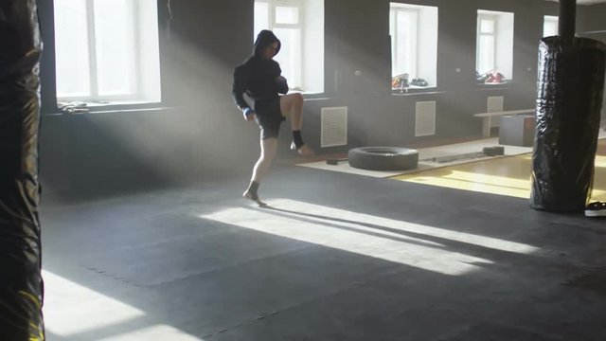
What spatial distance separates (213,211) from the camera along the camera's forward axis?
5.57 meters

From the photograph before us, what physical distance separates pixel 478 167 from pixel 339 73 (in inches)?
94.6

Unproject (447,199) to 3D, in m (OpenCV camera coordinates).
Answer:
(1.28, 0.26, 6.06)

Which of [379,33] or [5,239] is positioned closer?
[5,239]

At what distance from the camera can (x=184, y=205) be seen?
588 cm

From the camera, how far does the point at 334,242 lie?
4582 millimetres

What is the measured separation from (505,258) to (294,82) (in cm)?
564

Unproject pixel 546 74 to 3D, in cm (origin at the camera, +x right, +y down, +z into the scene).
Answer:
(193, -76, 540)

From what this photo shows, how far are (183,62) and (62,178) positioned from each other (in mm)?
1831

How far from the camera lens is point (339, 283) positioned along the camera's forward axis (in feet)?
12.2

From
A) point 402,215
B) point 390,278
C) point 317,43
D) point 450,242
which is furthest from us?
point 317,43

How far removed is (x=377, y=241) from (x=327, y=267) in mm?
721

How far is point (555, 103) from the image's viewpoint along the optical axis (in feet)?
17.6

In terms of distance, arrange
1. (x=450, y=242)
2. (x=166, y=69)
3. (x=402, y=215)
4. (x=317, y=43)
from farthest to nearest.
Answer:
(x=317, y=43), (x=166, y=69), (x=402, y=215), (x=450, y=242)

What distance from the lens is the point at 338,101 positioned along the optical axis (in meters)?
9.27

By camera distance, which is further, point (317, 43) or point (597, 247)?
point (317, 43)

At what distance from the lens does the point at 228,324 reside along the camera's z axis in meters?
3.09

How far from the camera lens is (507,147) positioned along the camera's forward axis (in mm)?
9750

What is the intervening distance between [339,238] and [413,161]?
10.9 feet

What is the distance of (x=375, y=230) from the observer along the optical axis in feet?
16.2

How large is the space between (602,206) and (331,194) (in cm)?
230

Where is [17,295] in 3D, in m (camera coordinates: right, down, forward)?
(-0.70, 0.30, 1.67)

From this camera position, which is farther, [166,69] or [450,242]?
[166,69]
